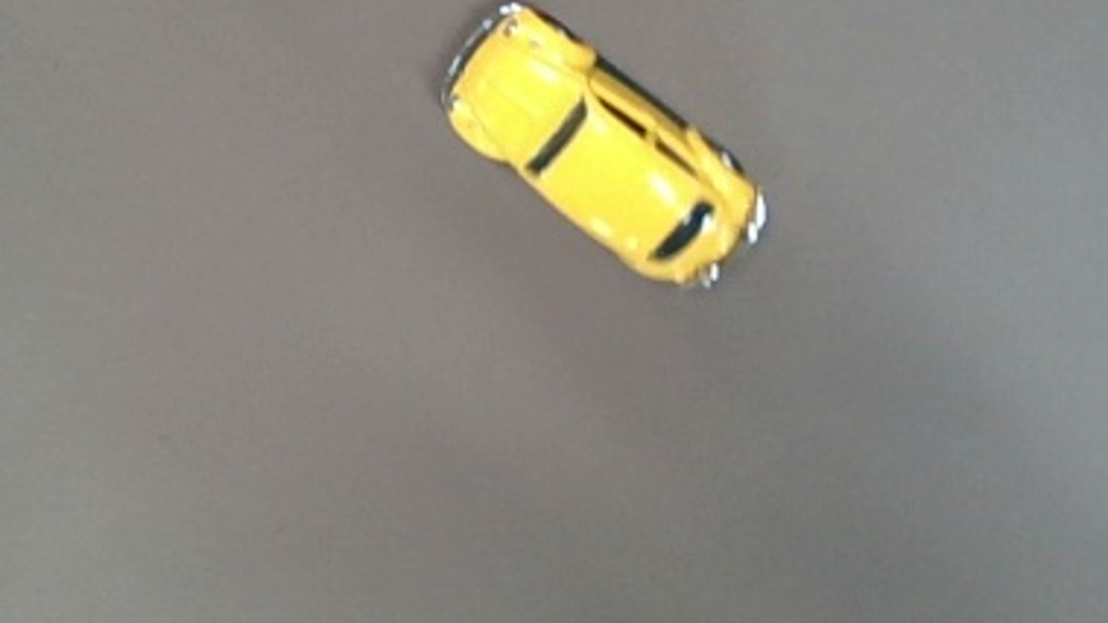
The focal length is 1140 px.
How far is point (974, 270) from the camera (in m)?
0.367
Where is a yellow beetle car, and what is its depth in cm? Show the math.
Pixel: (530, 92)
Opposite edges: (463, 44), (732, 250)
Size in pixels = √((732 - 463)² + (250 - 44)²) = 339 px
Real size ≈ 11.0 cm
Distance from the camera = focal length · real size / size in pixels = 1140 · 11.0 / 339 = 37.0 cm
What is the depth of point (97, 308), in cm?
44.7
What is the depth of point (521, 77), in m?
0.355
